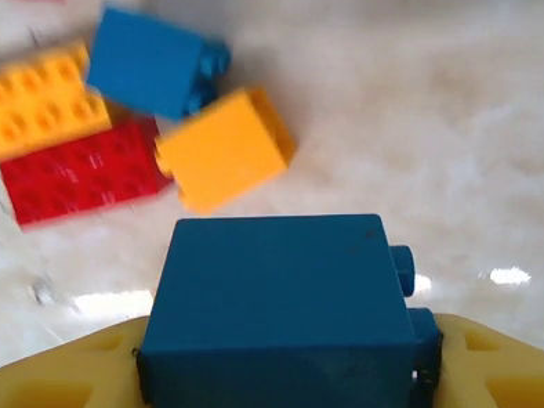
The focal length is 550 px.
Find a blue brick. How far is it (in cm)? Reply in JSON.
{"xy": [278, 336], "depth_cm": 7.6}
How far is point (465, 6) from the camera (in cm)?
20.3
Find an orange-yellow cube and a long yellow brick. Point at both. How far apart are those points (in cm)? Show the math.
Orange-yellow cube: at (222, 150), depth ~ 19.3 cm
Long yellow brick: at (26, 115), depth ~ 21.2 cm
Difference across the image ~ 8.1 cm
Depth difference = 21.2 - 19.3 = 1.9 cm
Straight-line distance = sqrt(difference across the image**2 + depth difference**2) = sqrt(8.1**2 + 1.9**2) = 8.3 cm
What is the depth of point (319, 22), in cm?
21.1
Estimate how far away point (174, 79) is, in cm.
19.0
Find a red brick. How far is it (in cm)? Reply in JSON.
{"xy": [82, 170], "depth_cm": 21.3}
